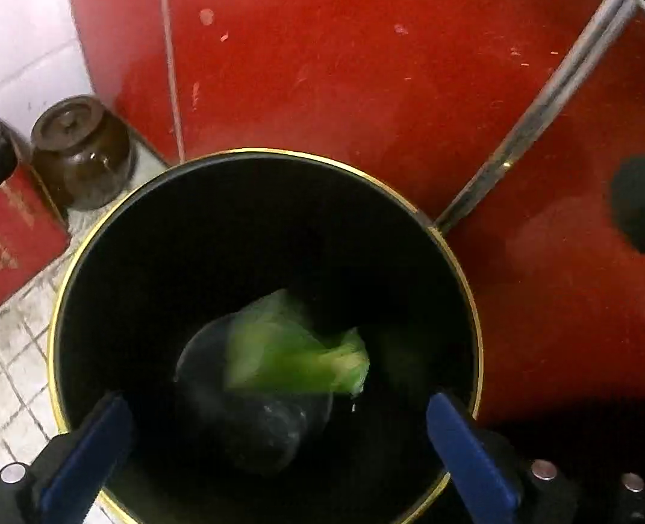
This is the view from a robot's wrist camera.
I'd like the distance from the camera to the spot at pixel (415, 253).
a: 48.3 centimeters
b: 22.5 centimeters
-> b
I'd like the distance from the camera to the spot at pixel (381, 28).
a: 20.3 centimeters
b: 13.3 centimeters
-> a
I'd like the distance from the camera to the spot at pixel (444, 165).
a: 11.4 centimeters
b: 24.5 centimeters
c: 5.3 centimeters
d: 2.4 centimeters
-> b
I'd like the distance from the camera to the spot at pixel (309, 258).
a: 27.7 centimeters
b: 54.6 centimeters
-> a
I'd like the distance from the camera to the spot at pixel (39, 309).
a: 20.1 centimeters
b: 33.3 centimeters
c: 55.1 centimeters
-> c
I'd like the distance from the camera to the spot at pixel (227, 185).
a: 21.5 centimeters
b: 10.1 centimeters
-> a
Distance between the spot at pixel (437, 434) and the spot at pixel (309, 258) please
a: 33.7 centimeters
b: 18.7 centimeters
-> b
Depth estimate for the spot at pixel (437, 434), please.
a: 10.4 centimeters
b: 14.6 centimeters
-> a
